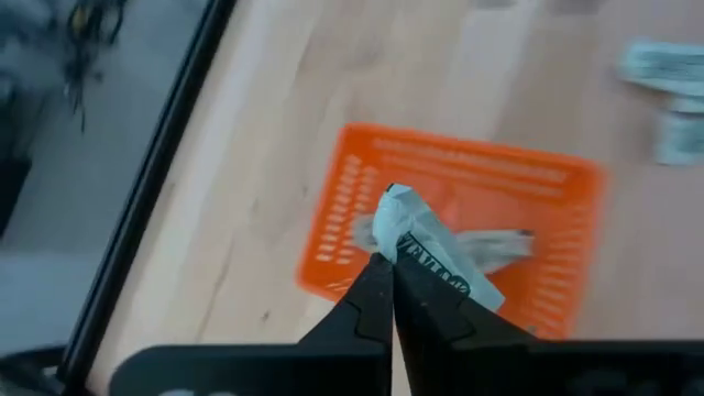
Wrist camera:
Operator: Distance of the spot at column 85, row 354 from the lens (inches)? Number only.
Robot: 13.7
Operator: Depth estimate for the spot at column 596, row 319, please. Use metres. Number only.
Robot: 0.208
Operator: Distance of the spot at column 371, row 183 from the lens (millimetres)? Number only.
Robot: 270
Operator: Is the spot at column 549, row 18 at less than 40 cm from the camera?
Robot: yes
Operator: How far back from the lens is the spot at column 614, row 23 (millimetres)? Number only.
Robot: 238
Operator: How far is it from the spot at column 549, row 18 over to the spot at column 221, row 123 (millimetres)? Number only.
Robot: 298
